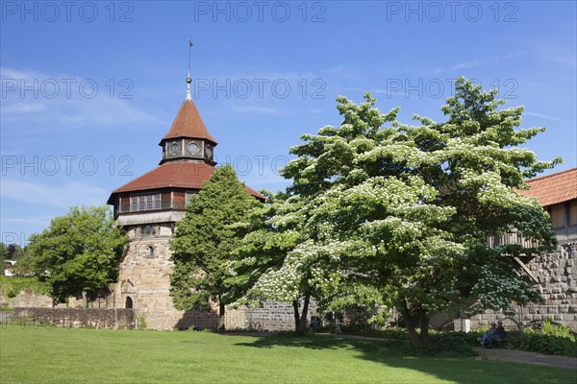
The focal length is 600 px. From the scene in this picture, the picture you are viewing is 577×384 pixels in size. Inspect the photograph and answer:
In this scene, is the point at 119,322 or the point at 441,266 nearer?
the point at 441,266

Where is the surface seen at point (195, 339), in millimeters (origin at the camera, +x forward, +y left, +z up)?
(27531, 4252, -6764)

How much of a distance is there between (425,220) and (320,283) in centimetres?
389

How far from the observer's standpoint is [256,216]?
82.4ft

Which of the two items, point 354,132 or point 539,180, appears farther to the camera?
point 539,180

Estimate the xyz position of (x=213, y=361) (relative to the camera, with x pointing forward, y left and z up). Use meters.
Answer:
(15.93, 1.98, -4.50)

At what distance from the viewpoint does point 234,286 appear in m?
27.8

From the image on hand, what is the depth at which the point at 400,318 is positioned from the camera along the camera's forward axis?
1201 inches

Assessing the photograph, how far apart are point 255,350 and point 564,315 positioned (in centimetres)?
1143

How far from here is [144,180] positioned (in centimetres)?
5103

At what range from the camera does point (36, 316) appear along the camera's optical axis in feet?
133

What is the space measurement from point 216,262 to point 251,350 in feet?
59.6

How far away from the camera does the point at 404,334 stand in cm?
2675

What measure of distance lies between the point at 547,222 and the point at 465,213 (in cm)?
253

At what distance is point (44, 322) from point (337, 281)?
2817 cm

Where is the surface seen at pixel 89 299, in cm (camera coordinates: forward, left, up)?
(5162, 1706, -921)

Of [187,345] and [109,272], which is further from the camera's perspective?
[109,272]

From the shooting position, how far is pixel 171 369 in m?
13.9

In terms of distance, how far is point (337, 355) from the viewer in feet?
61.3

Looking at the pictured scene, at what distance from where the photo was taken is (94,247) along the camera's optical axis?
1949 inches

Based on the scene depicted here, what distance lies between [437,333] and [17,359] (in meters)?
16.2

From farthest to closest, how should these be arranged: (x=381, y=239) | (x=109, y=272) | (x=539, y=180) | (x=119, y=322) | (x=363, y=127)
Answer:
(x=109, y=272) → (x=119, y=322) → (x=539, y=180) → (x=363, y=127) → (x=381, y=239)

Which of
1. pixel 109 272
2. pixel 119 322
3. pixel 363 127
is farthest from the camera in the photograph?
pixel 109 272
